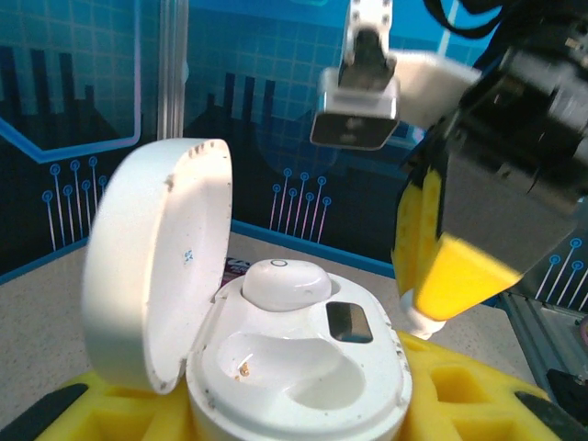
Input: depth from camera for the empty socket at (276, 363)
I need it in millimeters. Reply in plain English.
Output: 61 millimetres or so.
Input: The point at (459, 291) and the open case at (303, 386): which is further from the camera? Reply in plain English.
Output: I'd go with the point at (459, 291).
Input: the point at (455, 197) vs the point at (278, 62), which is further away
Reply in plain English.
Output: The point at (278, 62) is more distant.
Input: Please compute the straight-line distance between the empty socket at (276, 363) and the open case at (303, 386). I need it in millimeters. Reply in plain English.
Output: Close to 6 millimetres.
